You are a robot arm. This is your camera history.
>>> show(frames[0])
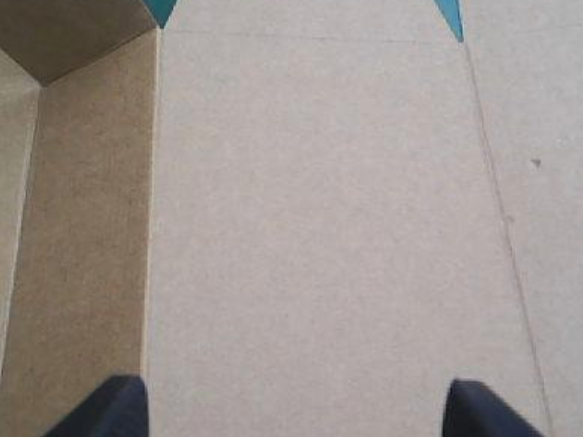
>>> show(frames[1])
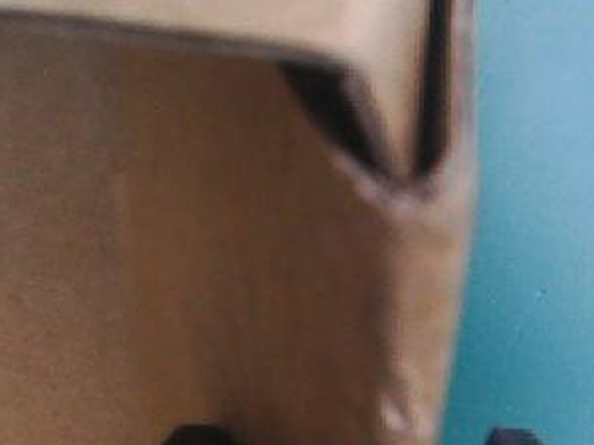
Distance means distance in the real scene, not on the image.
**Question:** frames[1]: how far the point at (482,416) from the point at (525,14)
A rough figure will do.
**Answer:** 95 mm

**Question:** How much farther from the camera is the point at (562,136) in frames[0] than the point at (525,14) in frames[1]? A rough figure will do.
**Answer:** 190 mm

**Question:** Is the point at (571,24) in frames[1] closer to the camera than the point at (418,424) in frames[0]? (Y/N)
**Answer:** Y

